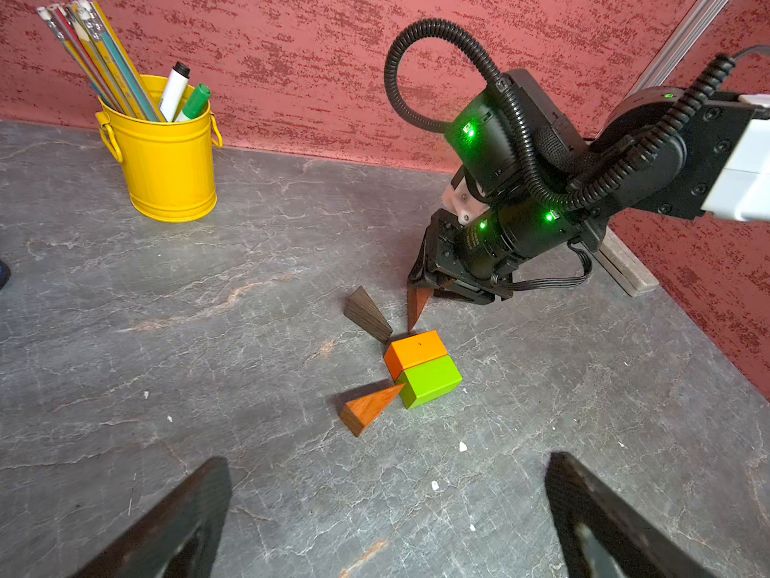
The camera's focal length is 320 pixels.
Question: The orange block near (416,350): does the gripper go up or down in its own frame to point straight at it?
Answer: Down.

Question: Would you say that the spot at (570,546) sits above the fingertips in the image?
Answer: No.

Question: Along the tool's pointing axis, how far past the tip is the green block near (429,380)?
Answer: 19.1cm.

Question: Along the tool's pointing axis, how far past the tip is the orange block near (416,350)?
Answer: 21.7cm.

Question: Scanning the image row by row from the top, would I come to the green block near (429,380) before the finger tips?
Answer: Yes.

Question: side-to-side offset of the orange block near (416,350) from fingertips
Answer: Right 2.9cm.

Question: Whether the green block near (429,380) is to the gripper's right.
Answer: Yes.

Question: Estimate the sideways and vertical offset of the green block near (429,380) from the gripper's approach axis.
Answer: Right 4.1cm and down 13.9cm.

